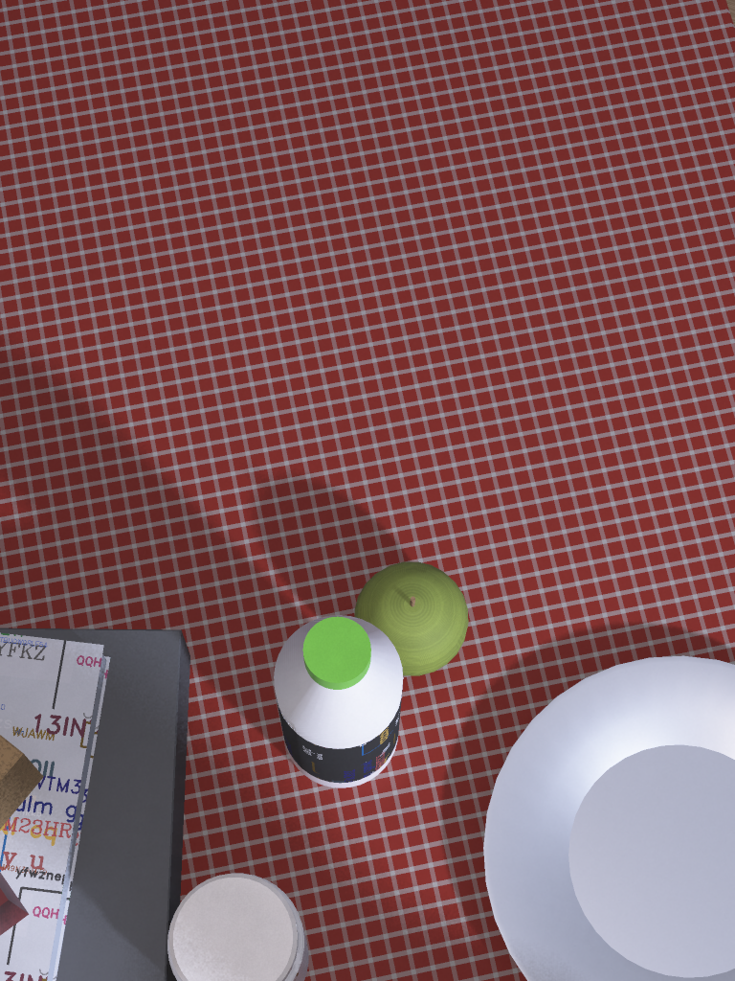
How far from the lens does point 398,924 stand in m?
0.947

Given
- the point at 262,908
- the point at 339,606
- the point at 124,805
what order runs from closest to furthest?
the point at 262,908
the point at 124,805
the point at 339,606

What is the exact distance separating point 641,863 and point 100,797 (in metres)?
0.277

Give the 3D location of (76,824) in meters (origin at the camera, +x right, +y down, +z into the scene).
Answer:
(-0.141, 0.161, 0.899)

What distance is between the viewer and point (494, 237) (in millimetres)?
1076

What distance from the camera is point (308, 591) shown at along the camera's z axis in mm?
1005

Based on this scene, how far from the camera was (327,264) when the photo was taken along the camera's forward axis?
3.509ft

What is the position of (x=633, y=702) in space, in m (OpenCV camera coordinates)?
(0.139, 0.111, 0.973)

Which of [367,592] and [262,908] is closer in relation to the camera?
[262,908]

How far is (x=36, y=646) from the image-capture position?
912mm

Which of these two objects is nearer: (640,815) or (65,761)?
(65,761)

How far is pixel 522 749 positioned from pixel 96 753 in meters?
0.218

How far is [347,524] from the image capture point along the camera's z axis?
1.017 m

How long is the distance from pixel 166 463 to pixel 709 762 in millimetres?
334

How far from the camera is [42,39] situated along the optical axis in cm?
111.8

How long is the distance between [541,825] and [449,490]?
0.190 meters

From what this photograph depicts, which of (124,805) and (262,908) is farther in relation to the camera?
(124,805)

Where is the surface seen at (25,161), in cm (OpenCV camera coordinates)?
(-20.1, -19.3, 109.1)

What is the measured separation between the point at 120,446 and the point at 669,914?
386mm

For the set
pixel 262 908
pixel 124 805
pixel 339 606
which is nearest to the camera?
pixel 262 908

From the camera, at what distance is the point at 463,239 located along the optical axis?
107.5 centimetres

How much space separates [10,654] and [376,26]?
1.492ft

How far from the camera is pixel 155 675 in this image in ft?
3.060
